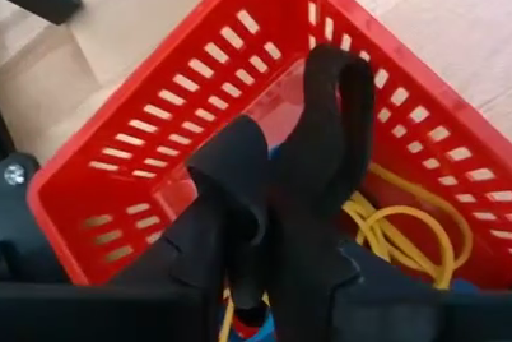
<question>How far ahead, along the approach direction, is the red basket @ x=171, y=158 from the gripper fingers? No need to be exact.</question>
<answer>roughly 6 centimetres</answer>
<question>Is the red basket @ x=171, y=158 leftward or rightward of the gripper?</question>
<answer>left</answer>
